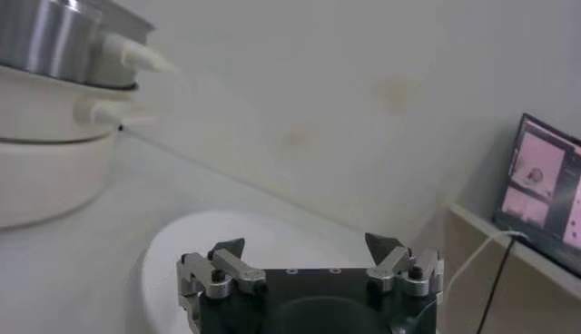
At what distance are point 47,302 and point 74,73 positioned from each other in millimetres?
185

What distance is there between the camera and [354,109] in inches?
25.84

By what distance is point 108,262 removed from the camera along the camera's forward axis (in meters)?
0.291

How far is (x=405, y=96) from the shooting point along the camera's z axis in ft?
2.156

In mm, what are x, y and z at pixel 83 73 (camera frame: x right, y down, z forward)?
(-181, -85, 256)

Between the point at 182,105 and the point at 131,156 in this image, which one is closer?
the point at 131,156

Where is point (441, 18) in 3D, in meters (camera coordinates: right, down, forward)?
(0.313, -0.324, 0.623)

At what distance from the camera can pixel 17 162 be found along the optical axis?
24.3 centimetres

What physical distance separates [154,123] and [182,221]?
346mm

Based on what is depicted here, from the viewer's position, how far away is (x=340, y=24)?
0.614m

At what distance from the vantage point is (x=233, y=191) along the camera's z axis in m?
0.602

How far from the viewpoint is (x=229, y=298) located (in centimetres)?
14.4

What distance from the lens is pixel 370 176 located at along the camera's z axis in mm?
695

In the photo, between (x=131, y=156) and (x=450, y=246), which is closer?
(x=131, y=156)

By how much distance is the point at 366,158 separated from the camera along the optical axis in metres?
0.684

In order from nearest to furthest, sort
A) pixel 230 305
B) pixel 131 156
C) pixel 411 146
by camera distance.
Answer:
pixel 230 305
pixel 131 156
pixel 411 146

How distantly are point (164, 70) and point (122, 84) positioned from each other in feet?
0.164

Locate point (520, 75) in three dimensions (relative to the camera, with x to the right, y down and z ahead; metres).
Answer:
(0.512, -0.217, 0.664)

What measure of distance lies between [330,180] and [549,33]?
1.880 ft

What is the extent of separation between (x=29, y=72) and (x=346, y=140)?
0.551 m

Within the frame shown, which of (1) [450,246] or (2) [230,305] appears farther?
(1) [450,246]

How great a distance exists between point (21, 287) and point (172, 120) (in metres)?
0.452

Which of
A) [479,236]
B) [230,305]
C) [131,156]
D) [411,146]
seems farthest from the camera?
[411,146]
